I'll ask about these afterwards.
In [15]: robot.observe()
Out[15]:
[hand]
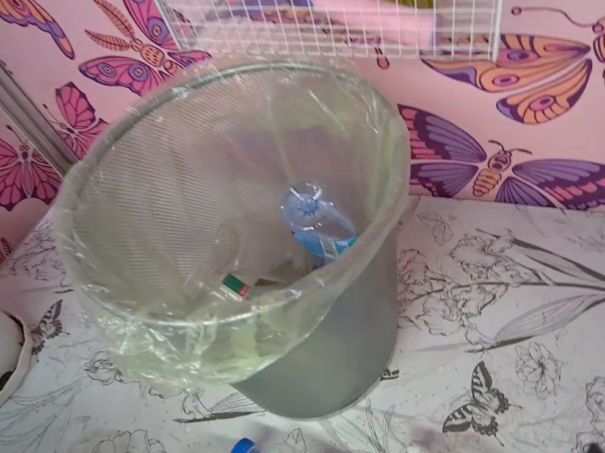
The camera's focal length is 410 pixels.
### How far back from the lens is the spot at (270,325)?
25.6 cm

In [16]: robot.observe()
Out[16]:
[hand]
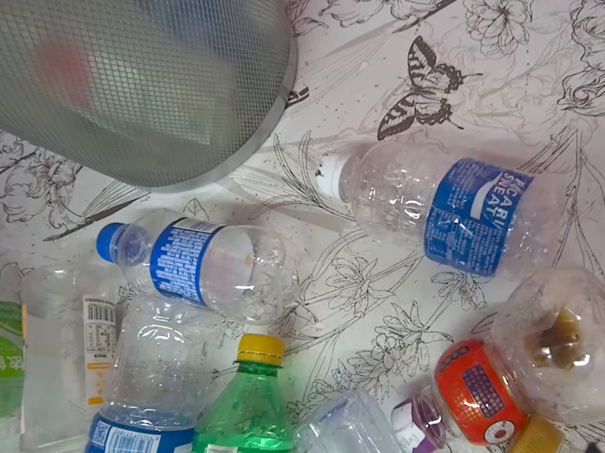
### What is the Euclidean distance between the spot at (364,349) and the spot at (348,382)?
2.4 cm

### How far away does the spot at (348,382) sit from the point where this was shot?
28.4 cm

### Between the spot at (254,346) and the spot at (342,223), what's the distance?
10.6 cm

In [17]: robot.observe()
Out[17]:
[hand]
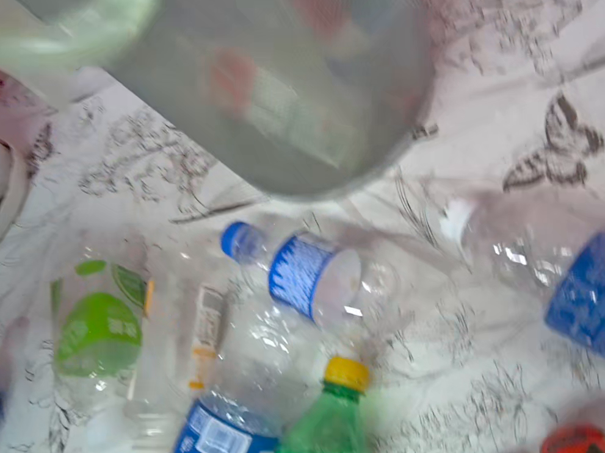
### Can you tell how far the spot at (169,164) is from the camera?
48.2 cm

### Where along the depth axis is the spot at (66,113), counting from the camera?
60.3 cm

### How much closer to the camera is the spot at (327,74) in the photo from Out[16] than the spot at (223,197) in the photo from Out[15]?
10.6 cm

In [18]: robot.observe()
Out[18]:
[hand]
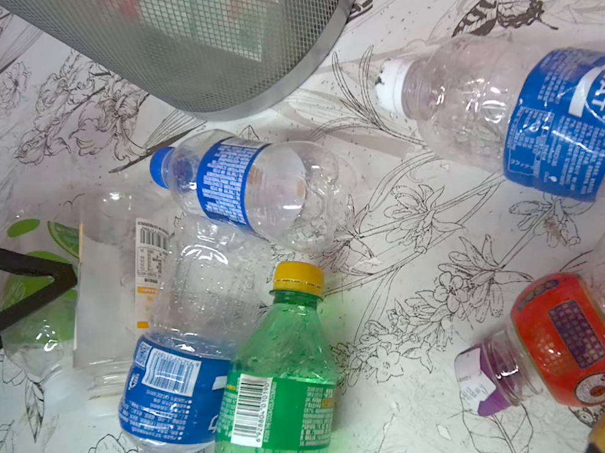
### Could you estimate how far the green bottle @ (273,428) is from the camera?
20.7 cm

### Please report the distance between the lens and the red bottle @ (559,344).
15.1 cm

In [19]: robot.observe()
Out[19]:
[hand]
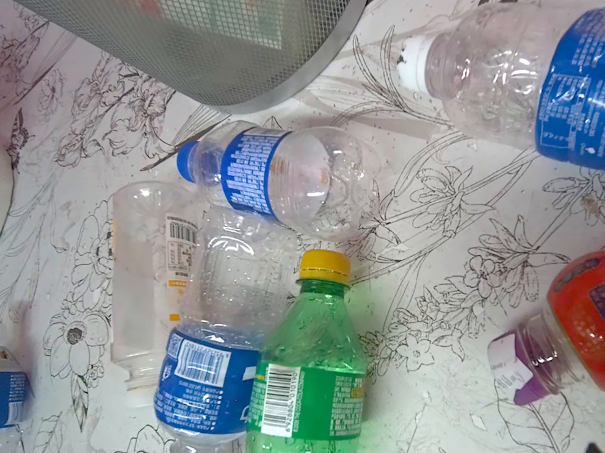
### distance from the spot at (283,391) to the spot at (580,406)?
14.7 cm

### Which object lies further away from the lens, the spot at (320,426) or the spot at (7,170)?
The spot at (7,170)

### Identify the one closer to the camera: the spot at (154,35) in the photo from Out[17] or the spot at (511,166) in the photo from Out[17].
The spot at (154,35) in the photo from Out[17]

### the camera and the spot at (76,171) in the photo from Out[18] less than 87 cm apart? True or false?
True

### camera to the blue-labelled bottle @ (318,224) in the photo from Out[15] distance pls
42.8 cm

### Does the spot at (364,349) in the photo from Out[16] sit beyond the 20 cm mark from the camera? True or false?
True

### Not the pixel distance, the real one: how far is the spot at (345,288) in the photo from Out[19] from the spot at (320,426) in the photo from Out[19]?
7.4 cm

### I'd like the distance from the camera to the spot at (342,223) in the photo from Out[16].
32.0 cm

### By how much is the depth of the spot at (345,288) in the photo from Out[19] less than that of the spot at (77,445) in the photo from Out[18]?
11.4 cm

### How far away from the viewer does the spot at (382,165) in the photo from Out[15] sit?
35.6 cm

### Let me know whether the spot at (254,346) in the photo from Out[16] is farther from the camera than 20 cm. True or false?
True

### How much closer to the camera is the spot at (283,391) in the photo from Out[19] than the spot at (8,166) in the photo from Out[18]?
31.0 cm

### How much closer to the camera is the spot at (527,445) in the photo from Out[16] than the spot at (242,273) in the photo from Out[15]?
30.9 cm

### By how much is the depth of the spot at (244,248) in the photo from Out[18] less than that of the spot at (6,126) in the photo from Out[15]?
55.0 cm

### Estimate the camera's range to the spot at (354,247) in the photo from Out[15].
25.5 cm

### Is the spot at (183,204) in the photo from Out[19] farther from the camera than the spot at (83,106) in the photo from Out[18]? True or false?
False

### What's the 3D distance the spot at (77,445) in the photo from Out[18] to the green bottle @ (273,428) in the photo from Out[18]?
23.0 cm

